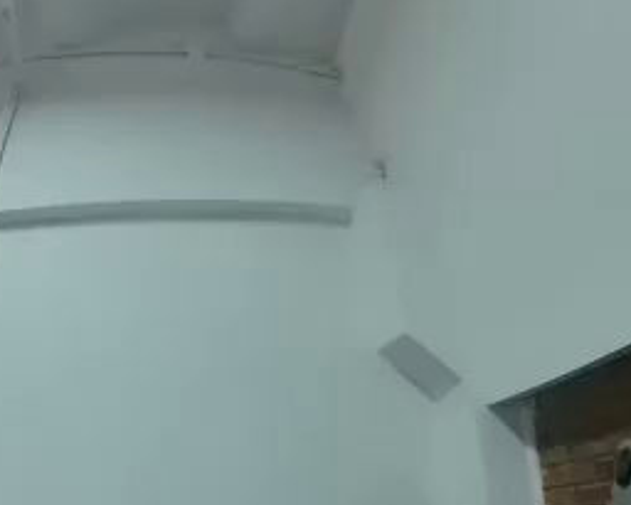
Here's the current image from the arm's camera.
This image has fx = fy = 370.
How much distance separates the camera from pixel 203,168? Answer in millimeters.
About 1334 mm from the camera.
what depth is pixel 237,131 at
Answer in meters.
The depth is 1.516 m.
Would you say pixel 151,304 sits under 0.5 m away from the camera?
no
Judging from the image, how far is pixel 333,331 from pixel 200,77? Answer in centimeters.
128.5 cm
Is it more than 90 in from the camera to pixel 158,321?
no
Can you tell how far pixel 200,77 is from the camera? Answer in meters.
That's 1.698 m.
